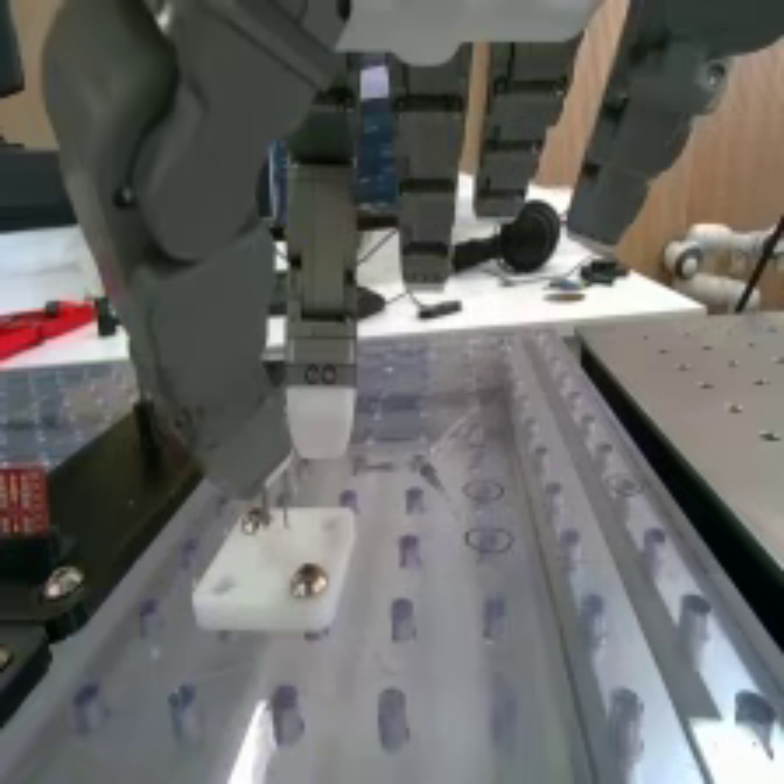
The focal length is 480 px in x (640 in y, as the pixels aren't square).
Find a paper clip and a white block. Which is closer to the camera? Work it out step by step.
Paper clip: pixel (285, 488), depth ≈ 18.8 cm
White block: pixel (253, 586), depth ≈ 13.2 cm
Depths: 13.2 < 18.8
Answer: white block
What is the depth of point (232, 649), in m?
0.123
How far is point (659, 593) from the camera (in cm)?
12.5
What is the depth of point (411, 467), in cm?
19.4
